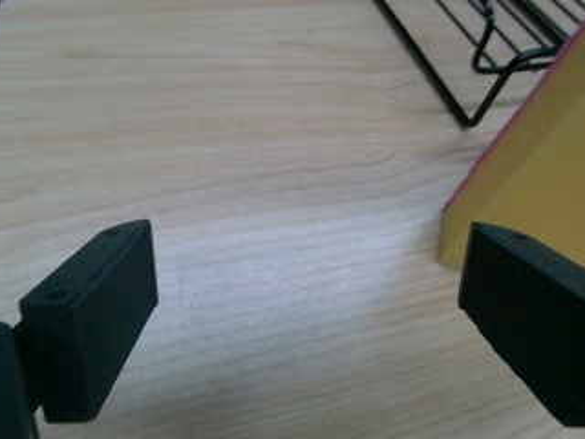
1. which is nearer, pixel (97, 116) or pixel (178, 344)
Pixel (178, 344)
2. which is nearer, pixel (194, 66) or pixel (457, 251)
Pixel (457, 251)
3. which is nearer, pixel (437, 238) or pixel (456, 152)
Pixel (437, 238)
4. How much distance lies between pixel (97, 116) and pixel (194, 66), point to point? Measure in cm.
About 5.9 cm
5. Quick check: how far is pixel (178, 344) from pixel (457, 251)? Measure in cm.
About 10.9 cm
